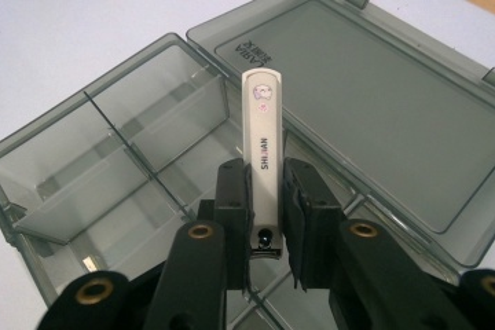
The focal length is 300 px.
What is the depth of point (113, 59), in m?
0.24
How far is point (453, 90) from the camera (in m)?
0.20
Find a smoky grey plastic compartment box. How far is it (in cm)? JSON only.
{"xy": [406, 124], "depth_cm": 18.6}
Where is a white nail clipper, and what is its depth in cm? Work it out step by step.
Location: (260, 79)
Endpoints: (261, 69), (264, 256)
Apparent size = √((264 - 261)² + (256 - 69)²) = 187 px
Real size ≈ 5.8 cm
Distance = focal length × real size / apparent size = 300 × 5.8 / 187 = 9.3 cm
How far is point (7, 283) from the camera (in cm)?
16.6
